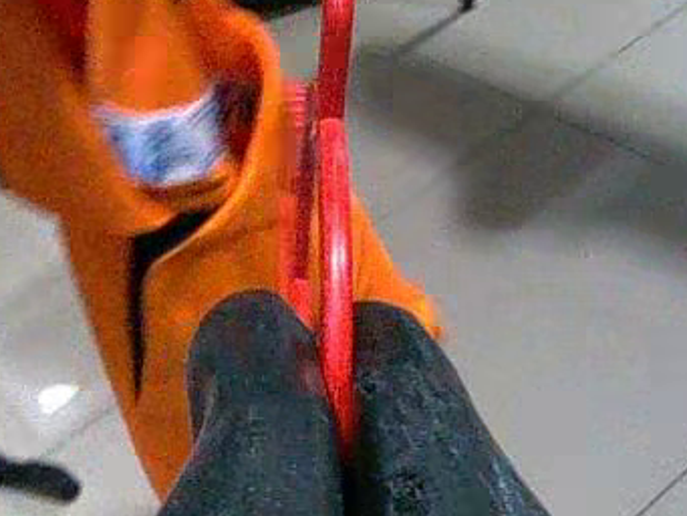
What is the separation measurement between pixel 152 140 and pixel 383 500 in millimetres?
250

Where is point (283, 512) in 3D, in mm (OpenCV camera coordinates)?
(-5, 19, 60)

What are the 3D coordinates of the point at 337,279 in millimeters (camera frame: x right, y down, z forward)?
(-1, 2, 80)

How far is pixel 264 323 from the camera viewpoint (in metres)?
0.081

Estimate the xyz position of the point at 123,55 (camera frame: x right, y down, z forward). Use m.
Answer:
(-0.077, -0.071, 0.277)

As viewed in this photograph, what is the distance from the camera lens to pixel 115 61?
0.910 feet

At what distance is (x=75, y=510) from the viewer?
96.9 cm

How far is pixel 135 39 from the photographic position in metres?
0.276

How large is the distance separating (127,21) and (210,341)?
21.9 centimetres

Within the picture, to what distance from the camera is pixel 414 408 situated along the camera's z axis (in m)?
0.072

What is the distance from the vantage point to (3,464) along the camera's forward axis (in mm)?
1003

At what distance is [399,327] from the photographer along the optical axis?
8.4 centimetres

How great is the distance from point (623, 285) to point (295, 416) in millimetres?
1060

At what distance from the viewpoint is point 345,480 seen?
0.072 meters

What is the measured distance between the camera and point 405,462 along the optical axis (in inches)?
2.62
